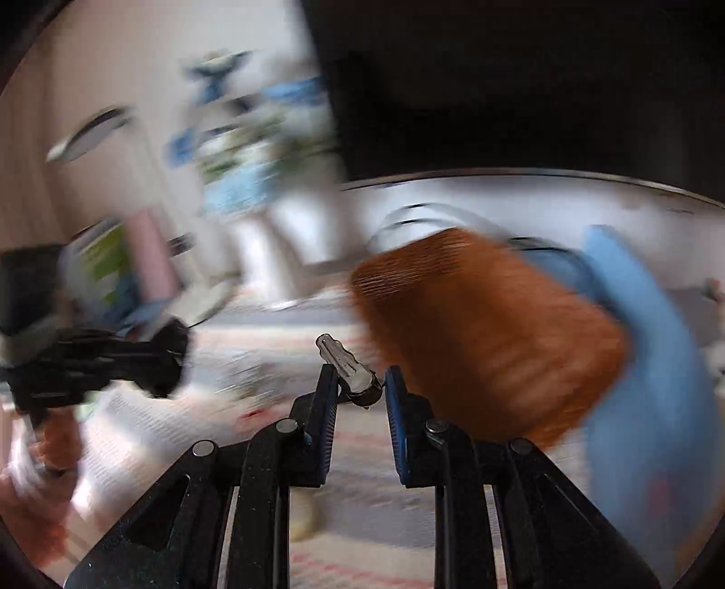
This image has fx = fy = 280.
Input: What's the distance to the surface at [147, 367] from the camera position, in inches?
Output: Roughly 5.9 inches
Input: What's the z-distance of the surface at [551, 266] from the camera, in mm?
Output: Roughly 363 millimeters
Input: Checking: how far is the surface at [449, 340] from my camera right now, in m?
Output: Roughly 0.286 meters
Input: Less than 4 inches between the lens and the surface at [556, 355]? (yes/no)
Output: No
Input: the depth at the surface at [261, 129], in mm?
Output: Roughly 323 millimeters
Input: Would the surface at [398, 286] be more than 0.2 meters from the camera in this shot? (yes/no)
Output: Yes
